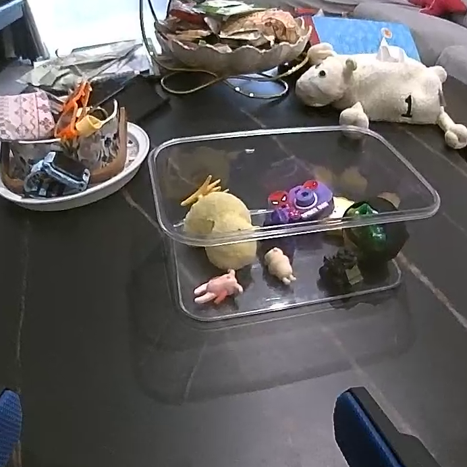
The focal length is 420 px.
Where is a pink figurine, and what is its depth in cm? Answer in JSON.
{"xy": [225, 285], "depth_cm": 35.4}
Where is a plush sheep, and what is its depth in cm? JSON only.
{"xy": [386, 87], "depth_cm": 55.6}
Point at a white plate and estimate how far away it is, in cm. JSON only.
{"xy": [139, 142], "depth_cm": 53.9}
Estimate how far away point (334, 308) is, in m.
0.35
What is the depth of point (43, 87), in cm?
54.5
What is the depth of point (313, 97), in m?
0.60
